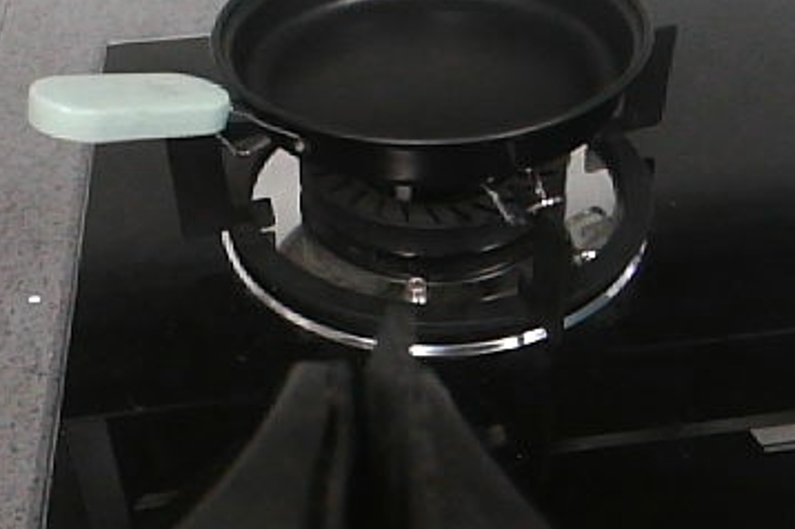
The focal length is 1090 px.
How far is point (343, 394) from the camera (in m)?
0.112
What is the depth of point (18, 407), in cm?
38.7
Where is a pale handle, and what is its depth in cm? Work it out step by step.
Pixel: (94, 110)
Opposite edges: (29, 107), (229, 107)
Apparent span = 229 − 29 = 200 px
Physical span ≈ 6.1 cm
Depth = focal length × physical span ÷ apparent span = 1090 × 6.1 ÷ 200 = 33.2 cm
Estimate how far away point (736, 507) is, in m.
0.340
